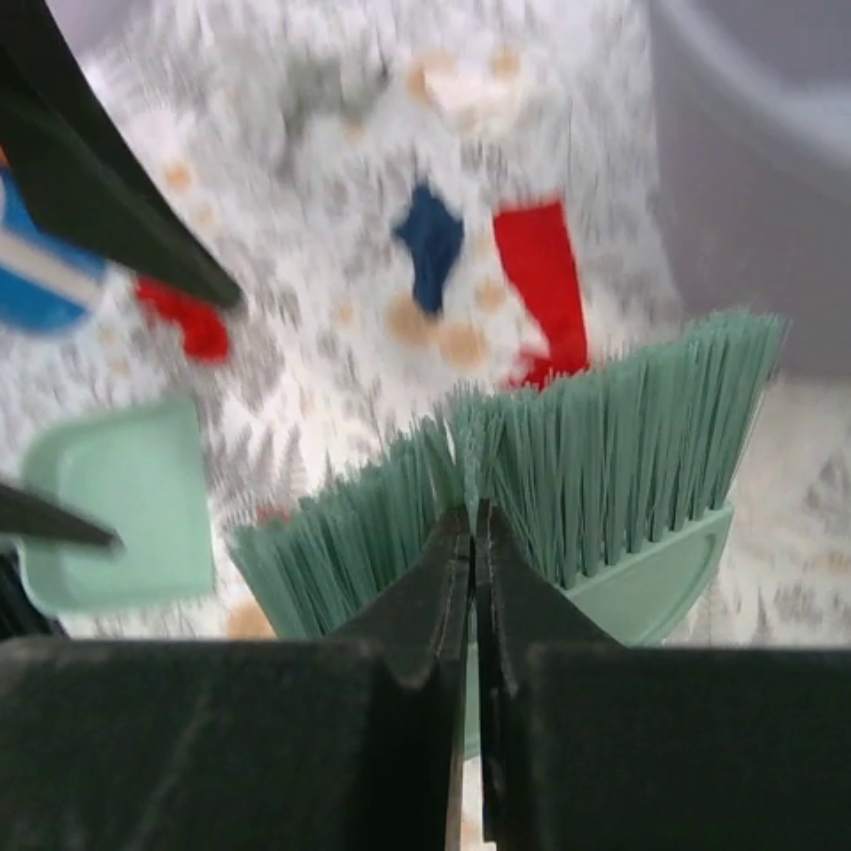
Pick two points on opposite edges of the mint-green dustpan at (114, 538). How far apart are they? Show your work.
Physical size ≈ 14.1 cm
Edges: (101, 416), (122, 606)
Apparent size = √((122 − 101)² + (606 − 416)²) = 191 px
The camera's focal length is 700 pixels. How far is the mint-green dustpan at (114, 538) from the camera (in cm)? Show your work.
Distance from the camera = focal length × physical size ÷ apparent size = 700 × 14.1 ÷ 191 = 51.7 cm
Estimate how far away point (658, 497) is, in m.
0.169
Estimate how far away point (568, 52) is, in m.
0.487
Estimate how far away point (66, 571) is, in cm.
50.2
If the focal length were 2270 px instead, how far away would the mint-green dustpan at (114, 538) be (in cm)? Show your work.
Distance from the camera = focal length × physical size ÷ apparent size = 2270 × 14.1 ÷ 191 = 167.6 cm
